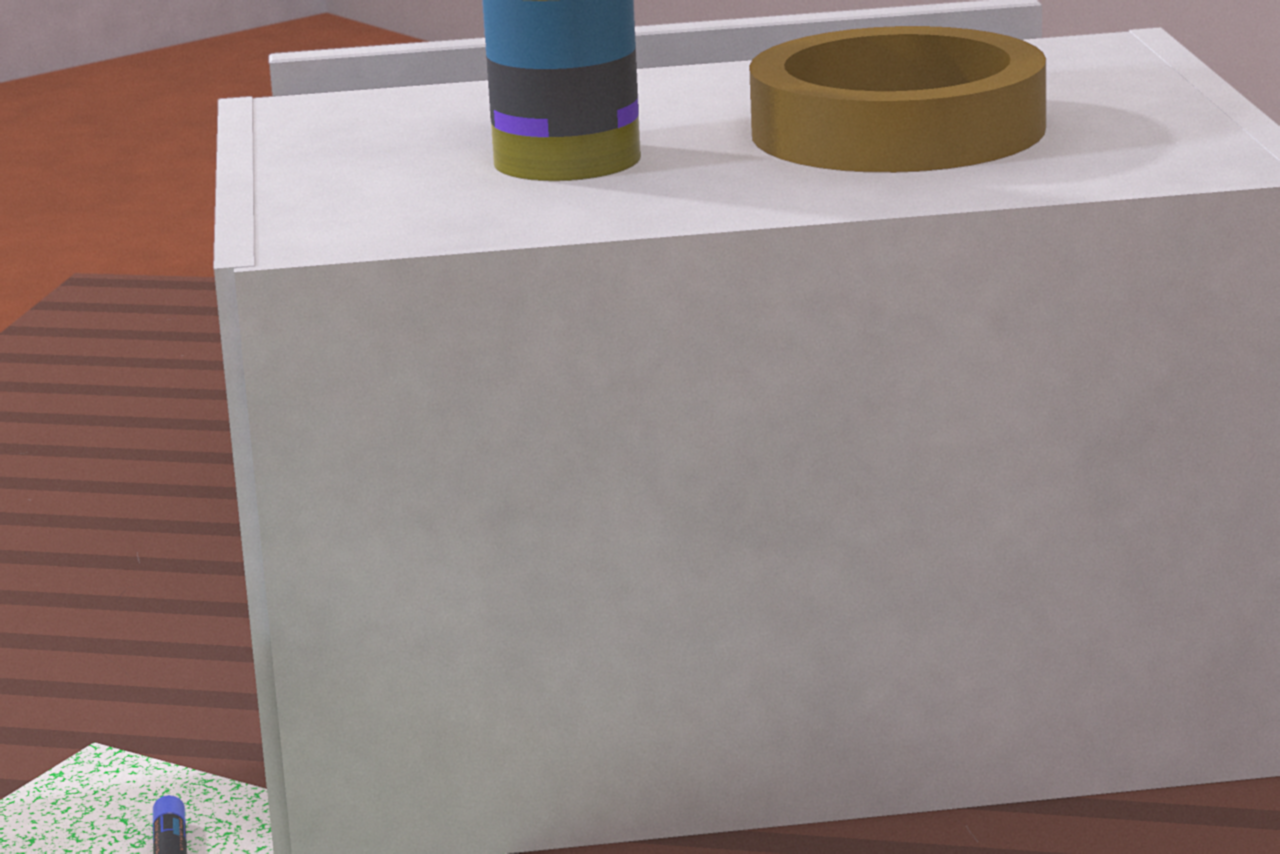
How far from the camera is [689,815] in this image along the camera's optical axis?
101.4cm

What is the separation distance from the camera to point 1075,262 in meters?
0.961

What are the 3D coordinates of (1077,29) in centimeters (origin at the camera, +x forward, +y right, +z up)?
(365.0, 52.0, 47.3)

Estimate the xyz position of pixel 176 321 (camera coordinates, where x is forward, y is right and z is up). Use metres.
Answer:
(1.538, -0.232, 0.053)

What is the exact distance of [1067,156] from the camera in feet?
3.289

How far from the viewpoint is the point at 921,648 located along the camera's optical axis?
1.002 m

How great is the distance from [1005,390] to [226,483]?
464 millimetres

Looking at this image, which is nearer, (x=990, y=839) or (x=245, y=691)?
(x=990, y=839)

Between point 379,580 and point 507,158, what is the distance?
147 mm

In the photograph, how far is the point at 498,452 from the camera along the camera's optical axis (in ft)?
3.150

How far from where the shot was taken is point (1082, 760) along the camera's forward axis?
1024 millimetres

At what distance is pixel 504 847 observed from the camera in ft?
3.312

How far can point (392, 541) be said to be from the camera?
0.966m

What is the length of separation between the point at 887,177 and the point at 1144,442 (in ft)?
0.389

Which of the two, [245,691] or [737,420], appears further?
[245,691]

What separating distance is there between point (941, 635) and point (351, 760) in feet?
0.643

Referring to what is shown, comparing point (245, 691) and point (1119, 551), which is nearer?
point (1119, 551)

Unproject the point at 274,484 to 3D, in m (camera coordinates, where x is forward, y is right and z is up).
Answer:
(0.955, -0.114, -0.018)

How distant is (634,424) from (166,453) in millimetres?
456

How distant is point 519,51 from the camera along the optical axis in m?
0.991

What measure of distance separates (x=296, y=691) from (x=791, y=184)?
22.7 cm
